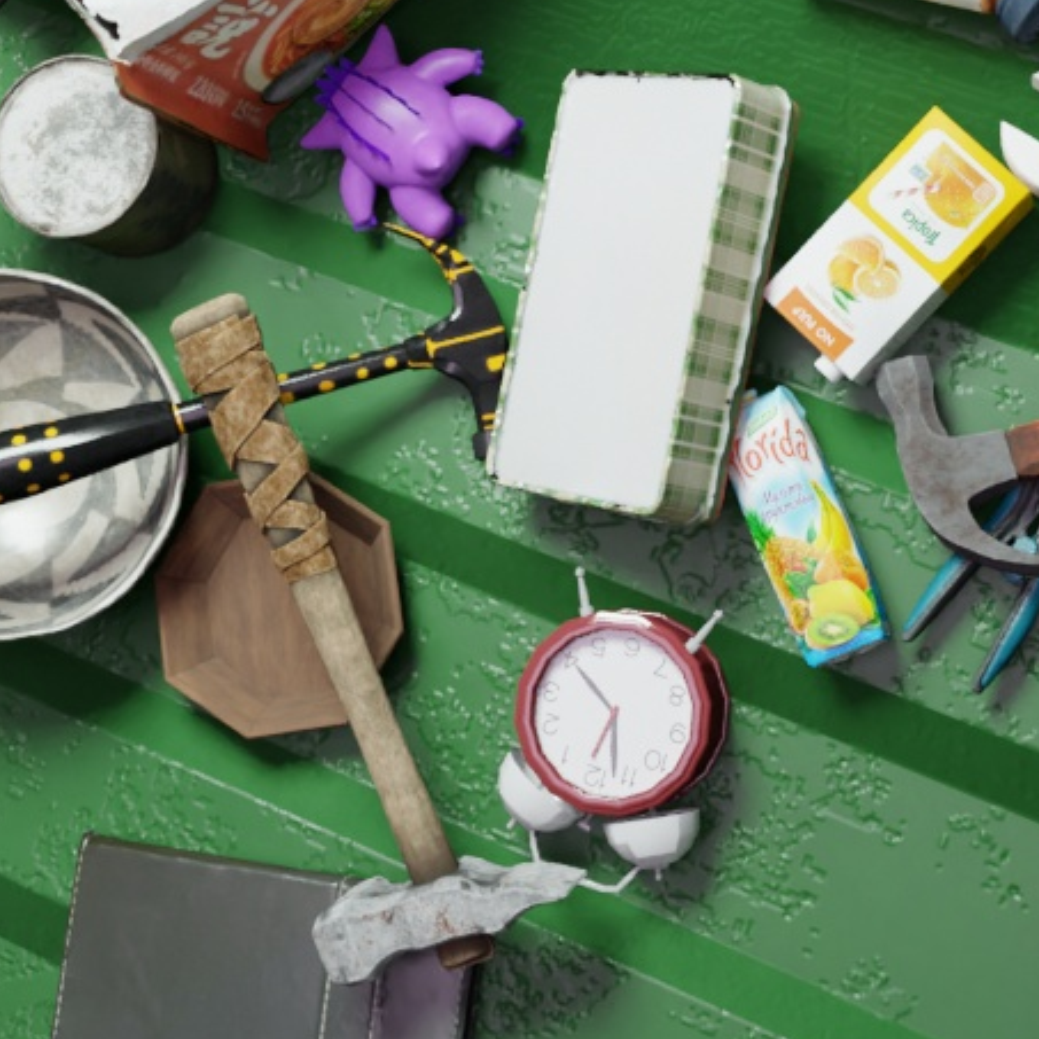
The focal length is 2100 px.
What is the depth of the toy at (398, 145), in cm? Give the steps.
Opposite edges: (317, 82), (519, 137)
Actual size ≈ 10.2 cm
Size in the image = sqrt((519 - 317)^2 + (137 - 82)^2) = 209 px
Distance = focal length * actual size / size in the image = 2100 * 10.2 / 209 = 102.5 cm
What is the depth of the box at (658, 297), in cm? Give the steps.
Opposite edges: (684, 74), (598, 510)
Actual size ≈ 20.5 cm
Size in the image = sqrt((684 - 598)^2 + (510 - 74)^2) = 444 px
Distance = focal length * actual size / size in the image = 2100 * 20.5 / 444 = 97.0 cm
